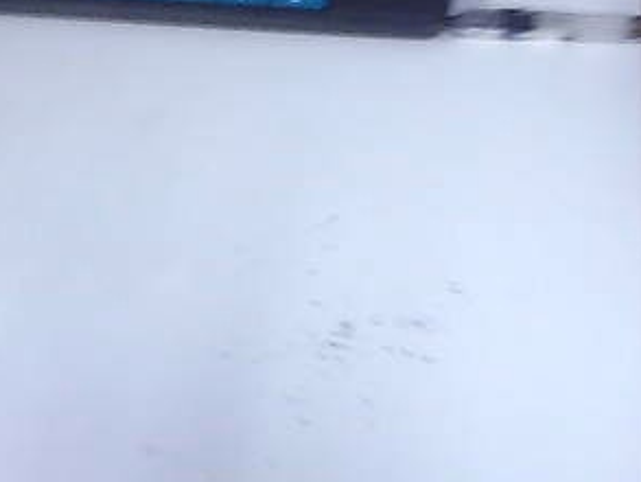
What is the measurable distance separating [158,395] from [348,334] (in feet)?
0.204

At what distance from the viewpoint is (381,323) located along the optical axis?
12.59 inches

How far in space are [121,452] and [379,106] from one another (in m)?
0.161

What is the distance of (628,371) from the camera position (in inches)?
11.70

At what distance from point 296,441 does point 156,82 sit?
17.5 cm

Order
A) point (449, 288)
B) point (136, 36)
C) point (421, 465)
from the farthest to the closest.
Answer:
point (136, 36), point (449, 288), point (421, 465)

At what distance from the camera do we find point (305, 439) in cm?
29.8

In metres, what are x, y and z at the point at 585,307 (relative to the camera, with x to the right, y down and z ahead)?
(0.085, 0.021, 0.313)

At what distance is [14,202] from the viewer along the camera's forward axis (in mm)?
375

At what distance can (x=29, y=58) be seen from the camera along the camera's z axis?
0.425m

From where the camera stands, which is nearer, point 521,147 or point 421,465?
point 421,465

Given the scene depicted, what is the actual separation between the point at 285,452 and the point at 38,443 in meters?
0.077

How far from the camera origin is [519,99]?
14.70 inches

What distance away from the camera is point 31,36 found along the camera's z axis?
1.423 ft

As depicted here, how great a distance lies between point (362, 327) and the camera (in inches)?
12.58

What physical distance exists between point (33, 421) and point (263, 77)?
6.35 inches

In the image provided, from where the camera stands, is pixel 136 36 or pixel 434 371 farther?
pixel 136 36

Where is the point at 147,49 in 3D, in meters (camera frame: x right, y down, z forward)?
(-0.071, -0.079, 0.419)

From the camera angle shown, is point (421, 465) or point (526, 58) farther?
point (526, 58)

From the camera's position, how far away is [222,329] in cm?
32.7

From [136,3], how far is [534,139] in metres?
0.175

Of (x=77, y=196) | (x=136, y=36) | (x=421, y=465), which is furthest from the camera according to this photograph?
(x=136, y=36)

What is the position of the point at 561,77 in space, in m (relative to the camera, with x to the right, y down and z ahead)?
(0.093, -0.063, 0.378)
